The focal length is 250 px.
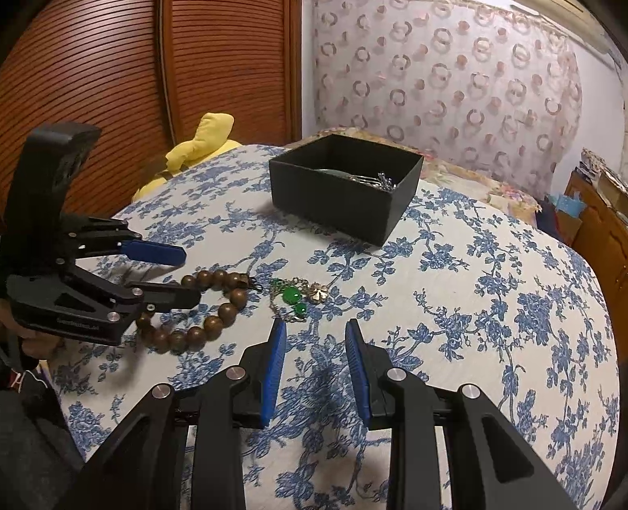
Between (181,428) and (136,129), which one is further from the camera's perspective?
(136,129)

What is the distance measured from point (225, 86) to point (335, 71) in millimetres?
1416

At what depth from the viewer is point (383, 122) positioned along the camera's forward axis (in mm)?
1855

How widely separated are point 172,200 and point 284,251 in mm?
203

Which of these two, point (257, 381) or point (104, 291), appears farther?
point (104, 291)

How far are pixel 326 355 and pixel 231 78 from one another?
1124mm

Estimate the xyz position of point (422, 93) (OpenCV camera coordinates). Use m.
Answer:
(0.852, -1.291, 1.529)

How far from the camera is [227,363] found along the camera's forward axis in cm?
14.0

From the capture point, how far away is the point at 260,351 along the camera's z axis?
8.9 cm

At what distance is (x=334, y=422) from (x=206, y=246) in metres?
0.19

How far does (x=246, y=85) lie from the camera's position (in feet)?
2.99

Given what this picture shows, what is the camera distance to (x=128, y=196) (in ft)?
2.26

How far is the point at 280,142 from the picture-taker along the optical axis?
4.217 ft

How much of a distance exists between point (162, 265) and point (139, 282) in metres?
0.08

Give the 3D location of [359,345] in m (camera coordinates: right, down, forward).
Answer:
(0.018, 0.036, 0.093)

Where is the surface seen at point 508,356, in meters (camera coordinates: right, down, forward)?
(0.145, 0.074, 0.131)

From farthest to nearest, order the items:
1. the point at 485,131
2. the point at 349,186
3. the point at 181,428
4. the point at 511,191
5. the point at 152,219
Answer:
1. the point at 485,131
2. the point at 511,191
3. the point at 152,219
4. the point at 349,186
5. the point at 181,428

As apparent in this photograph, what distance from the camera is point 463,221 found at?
257 millimetres

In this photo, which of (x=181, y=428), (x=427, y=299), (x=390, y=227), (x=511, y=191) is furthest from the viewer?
(x=511, y=191)

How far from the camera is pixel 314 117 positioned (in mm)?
2149

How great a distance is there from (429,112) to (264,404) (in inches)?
84.95

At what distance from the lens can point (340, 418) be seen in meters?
0.12

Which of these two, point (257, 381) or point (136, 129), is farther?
point (136, 129)
